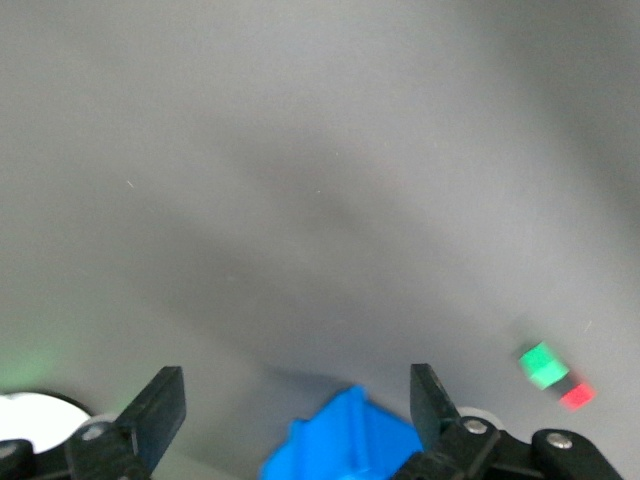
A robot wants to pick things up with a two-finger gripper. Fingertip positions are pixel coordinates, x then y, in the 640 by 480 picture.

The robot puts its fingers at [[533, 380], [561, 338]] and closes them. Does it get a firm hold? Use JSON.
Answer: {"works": true}

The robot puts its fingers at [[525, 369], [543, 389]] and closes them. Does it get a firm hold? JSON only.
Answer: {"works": false, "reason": "finger_hits_object"}

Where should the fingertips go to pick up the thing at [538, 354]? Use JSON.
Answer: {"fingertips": [[508, 367], [569, 352]]}

